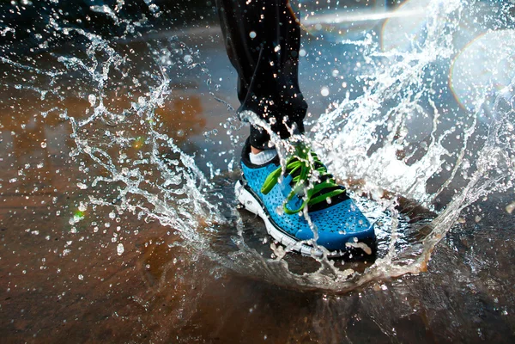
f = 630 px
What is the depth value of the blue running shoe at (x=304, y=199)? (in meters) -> 0.936 m.
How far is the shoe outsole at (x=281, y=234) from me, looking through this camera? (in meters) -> 0.943 m.
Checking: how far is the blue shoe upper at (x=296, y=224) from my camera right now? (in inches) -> 36.6 in.
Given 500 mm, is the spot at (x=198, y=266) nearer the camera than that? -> No.
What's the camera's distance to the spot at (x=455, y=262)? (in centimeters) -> 85.5 cm.
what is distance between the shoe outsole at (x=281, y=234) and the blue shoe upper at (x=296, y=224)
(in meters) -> 0.031 m.
